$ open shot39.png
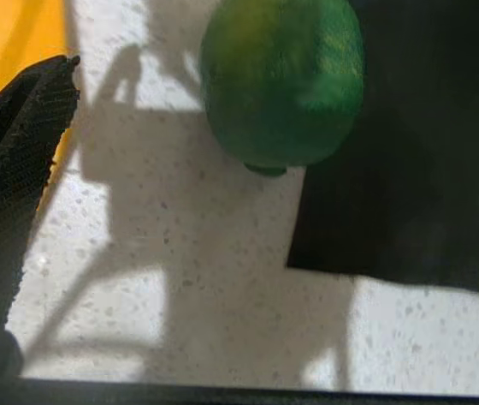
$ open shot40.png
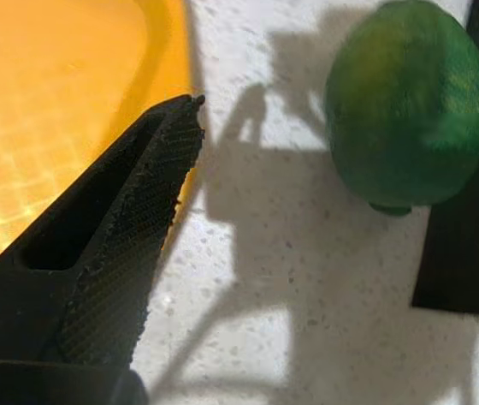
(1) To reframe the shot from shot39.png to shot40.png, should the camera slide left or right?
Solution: left
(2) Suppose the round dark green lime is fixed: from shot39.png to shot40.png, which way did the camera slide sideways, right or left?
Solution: left
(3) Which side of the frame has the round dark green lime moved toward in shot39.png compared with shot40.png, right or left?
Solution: left
